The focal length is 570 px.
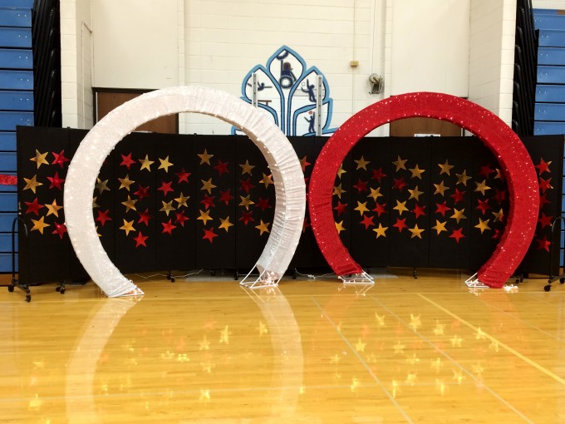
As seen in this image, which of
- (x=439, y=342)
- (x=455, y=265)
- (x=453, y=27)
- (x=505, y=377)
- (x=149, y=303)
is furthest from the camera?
(x=453, y=27)

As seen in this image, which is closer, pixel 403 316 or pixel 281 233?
pixel 403 316

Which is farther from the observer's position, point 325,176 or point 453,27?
point 453,27

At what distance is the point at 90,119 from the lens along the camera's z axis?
6988 millimetres

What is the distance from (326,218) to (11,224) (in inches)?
132

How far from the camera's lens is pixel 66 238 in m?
5.63

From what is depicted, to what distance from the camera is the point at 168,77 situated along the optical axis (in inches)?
284

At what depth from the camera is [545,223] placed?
6043mm

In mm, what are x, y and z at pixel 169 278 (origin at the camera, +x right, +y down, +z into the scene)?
(-1254, 740, 6277)

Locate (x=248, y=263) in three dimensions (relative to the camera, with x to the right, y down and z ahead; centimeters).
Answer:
(-37, 57, 627)

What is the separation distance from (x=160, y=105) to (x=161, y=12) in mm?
2341

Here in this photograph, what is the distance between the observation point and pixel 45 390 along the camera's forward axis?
323cm

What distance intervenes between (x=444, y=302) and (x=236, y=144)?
270 cm

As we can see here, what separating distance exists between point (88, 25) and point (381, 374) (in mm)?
5561

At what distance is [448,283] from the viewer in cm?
619

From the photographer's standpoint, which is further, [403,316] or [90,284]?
[90,284]

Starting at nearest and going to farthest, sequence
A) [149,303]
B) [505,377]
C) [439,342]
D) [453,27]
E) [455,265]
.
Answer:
[505,377] < [439,342] < [149,303] < [455,265] < [453,27]

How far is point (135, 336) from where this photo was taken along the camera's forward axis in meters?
4.21

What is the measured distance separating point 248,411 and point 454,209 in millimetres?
4112

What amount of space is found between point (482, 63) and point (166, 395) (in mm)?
6030

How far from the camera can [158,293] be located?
18.4 feet

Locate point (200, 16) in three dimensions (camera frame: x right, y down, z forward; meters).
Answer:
(-1.05, -2.51, 7.29)

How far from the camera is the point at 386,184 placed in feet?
20.8
